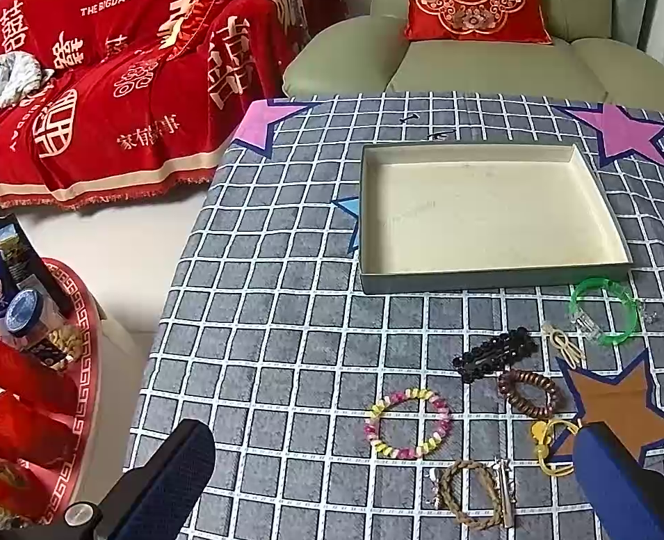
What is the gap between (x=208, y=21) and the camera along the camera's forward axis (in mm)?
1051

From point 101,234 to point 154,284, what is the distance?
413 millimetres

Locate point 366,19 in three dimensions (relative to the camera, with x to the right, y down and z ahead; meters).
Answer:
(0.073, -0.712, 1.066)

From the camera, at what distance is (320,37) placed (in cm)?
97.7

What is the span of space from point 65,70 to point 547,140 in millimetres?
1964

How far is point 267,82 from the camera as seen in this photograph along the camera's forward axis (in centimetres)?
104.2

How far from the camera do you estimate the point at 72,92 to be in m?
1.239

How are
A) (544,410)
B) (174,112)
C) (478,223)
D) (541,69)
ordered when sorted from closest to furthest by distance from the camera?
(544,410) < (478,223) < (541,69) < (174,112)

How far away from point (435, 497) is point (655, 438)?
0.709ft

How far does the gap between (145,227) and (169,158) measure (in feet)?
0.915

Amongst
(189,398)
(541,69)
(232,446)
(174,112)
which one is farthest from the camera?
(174,112)

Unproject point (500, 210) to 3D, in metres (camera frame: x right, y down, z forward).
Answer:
(0.196, -0.073, 0.475)

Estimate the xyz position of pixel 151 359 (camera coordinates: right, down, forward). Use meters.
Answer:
(-0.199, 0.093, 0.431)

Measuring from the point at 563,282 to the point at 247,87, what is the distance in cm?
95.5

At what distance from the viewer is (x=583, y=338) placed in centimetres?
36.6

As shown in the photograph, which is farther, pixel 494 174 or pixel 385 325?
pixel 494 174

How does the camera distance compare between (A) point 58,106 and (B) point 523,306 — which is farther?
(A) point 58,106

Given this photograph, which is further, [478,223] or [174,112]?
[174,112]

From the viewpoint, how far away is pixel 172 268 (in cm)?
128.5

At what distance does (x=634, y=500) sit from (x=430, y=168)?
20.15 inches

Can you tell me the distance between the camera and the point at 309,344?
16.30 inches

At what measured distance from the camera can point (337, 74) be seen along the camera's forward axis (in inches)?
34.73

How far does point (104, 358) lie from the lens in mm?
719
